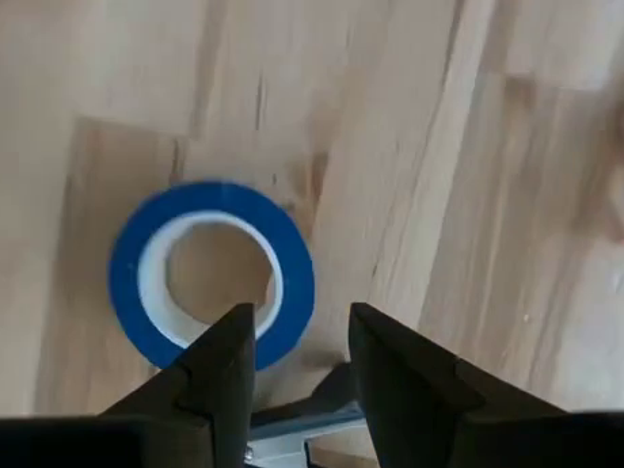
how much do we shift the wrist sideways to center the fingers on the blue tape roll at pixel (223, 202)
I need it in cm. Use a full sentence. The left-right offset of the blue tape roll at pixel (223, 202) with respect to the end effector is 2.3 cm to the left.
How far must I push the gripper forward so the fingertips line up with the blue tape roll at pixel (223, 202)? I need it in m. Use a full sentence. Along where the gripper points, the separation between its tips and the blue tape roll at pixel (223, 202) is 0.029 m.
